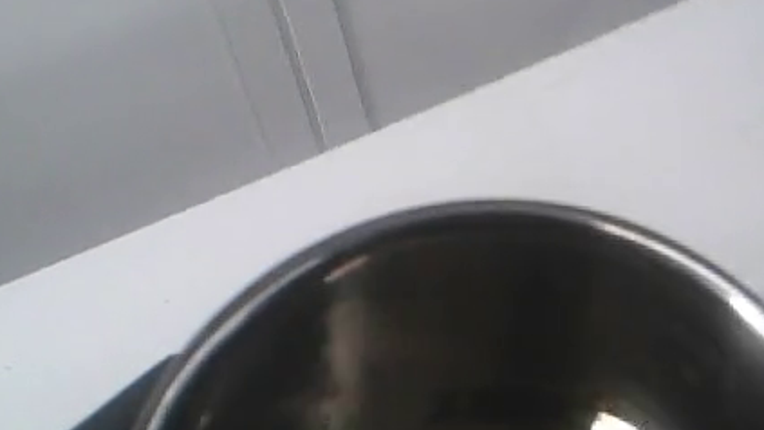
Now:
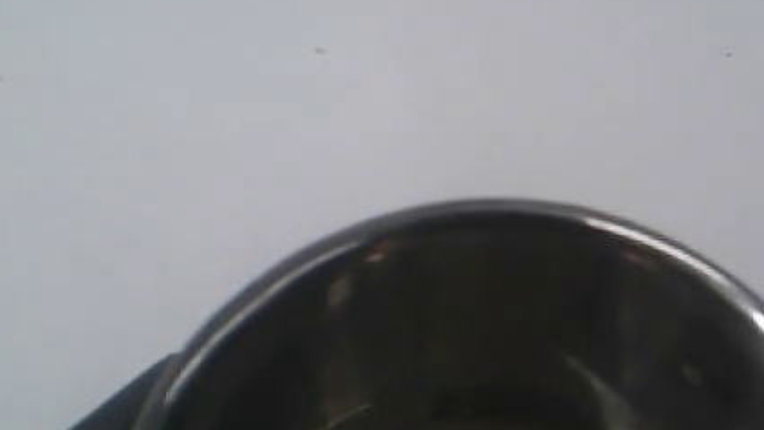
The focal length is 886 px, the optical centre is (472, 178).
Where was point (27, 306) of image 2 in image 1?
out of view
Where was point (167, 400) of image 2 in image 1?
on the gripper
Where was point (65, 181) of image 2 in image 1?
out of view
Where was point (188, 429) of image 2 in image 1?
on the gripper
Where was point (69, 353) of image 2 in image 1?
out of view
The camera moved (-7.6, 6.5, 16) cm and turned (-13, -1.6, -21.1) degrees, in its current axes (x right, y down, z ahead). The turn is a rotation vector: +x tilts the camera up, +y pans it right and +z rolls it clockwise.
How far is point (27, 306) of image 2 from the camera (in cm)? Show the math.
Same point in image 1: out of view, so can't triangulate
Estimated depth ≈ 17.5 cm
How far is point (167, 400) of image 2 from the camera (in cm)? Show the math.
Same point in image 1: it moves with the camera, so can't triangulate
Estimated depth ≈ 10.0 cm
